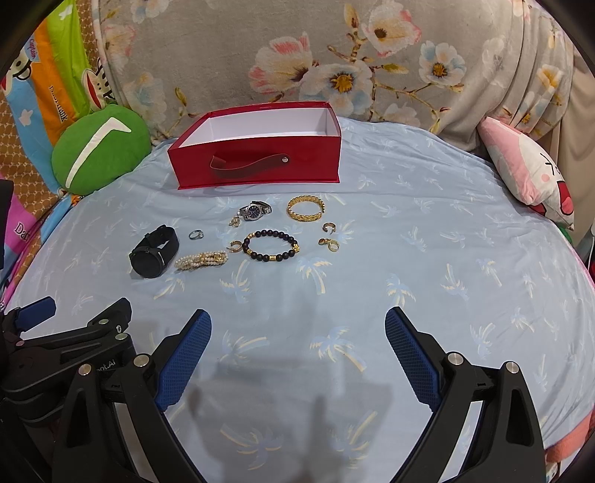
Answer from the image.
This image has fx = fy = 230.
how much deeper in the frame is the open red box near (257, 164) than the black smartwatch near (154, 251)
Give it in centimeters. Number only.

12.4

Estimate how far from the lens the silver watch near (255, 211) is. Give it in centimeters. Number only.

33.5

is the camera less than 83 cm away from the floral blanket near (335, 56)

Yes

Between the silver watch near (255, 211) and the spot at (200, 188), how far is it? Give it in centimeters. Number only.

16.8

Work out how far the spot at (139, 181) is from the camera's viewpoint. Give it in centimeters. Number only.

46.5

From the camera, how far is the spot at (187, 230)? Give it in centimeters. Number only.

32.1

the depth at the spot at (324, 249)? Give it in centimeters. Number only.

29.0

